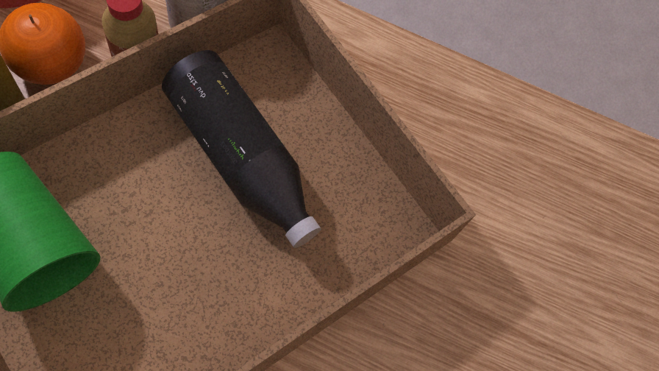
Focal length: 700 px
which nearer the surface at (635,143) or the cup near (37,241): the cup near (37,241)
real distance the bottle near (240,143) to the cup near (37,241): 18.6 cm
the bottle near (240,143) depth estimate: 62.4 cm
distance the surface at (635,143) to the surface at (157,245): 51.0 cm
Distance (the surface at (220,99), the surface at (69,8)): 22.2 cm
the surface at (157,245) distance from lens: 64.4 cm
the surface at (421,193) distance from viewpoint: 67.3 cm
